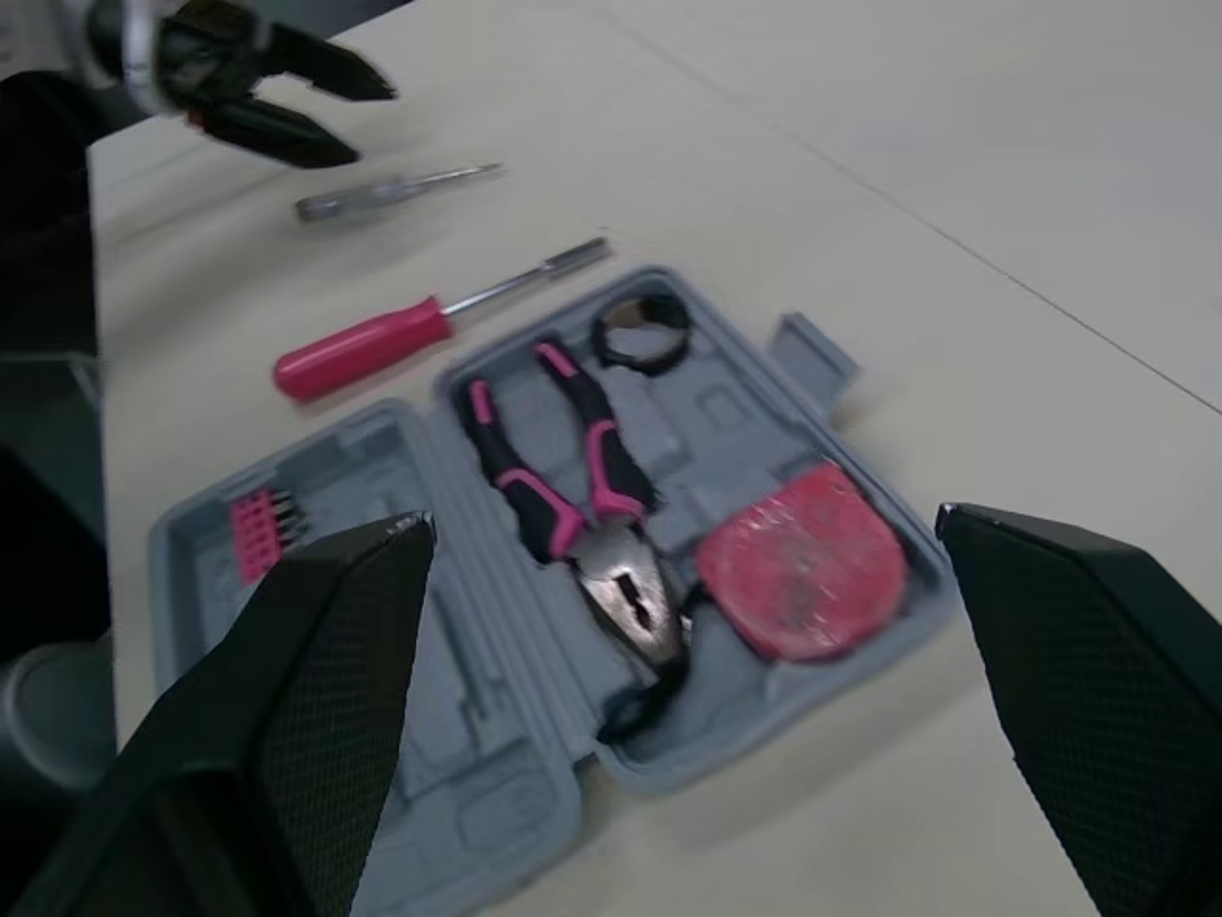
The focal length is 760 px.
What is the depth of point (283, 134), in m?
0.397
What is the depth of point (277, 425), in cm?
35.3
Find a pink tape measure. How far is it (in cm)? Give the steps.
Location: (799, 568)
Opposite edges: (731, 623), (885, 520)
Apparent size = √((885 − 731)² + (623 − 520)²) = 185 px
Actual size ≈ 5.8 cm
Distance = focal length × actual size ÷ apparent size = 760 × 5.8 ÷ 185 = 23.8 cm
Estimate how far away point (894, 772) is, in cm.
20.4
